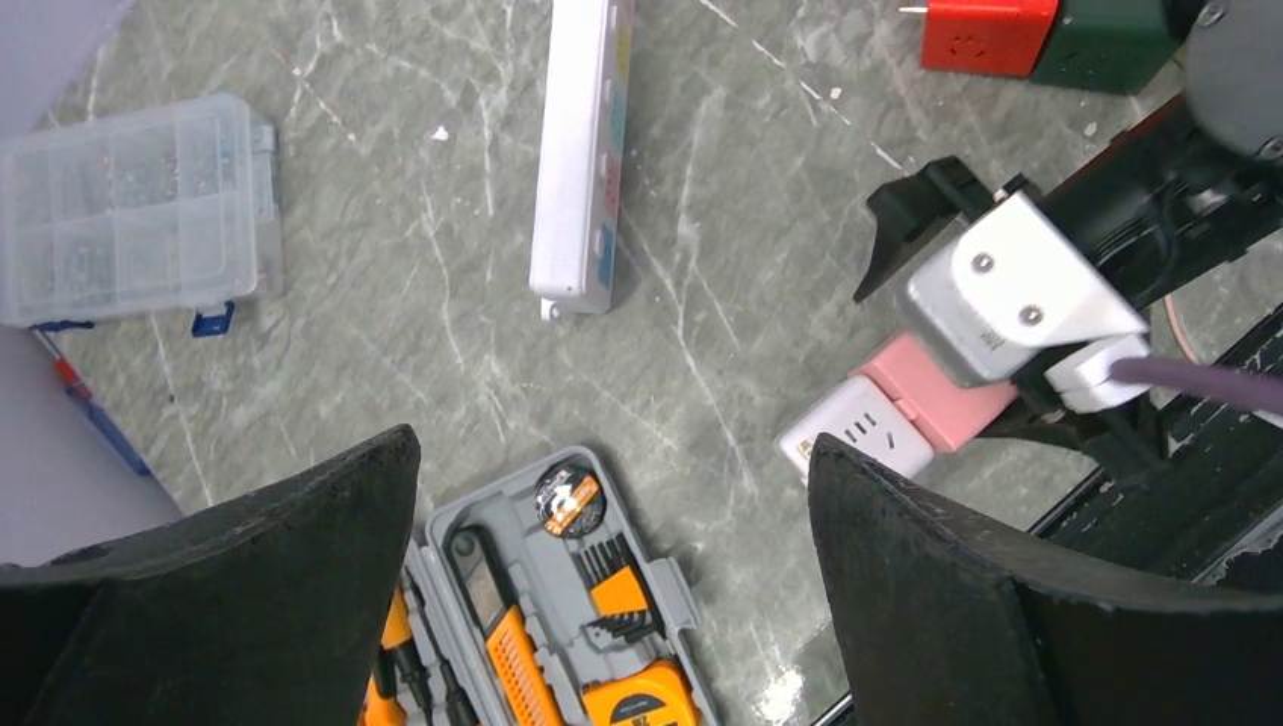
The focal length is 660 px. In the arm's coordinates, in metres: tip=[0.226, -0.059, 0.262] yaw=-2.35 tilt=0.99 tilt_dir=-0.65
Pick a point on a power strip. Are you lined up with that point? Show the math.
Power strip: at (586, 102)
Spot straight below the gripper: (713, 431)
Error right in the image: about -0.058 m
Error up in the image: about 0.171 m
Image right, in the arm's axes = (cos(yaw), sin(yaw)) = (cos(-2.35), sin(-2.35)) = (-0.703, -0.711)
Image up, in the arm's axes = (-sin(yaw), cos(yaw)) = (0.711, -0.703)
Move = error right * image right + error up * image up = -0.058 * (-0.703, -0.711) + 0.171 * (0.711, -0.703) = (0.162, -0.079) m
New position = tip + move = (0.226, -0.059) + (0.162, -0.079) = (0.388, -0.138) m
Distance to move = sqrt(0.162^2 + (-0.079)^2) = 0.180 m
Lined up (within 0.02 m)? 0.180 >= 0.02, so no
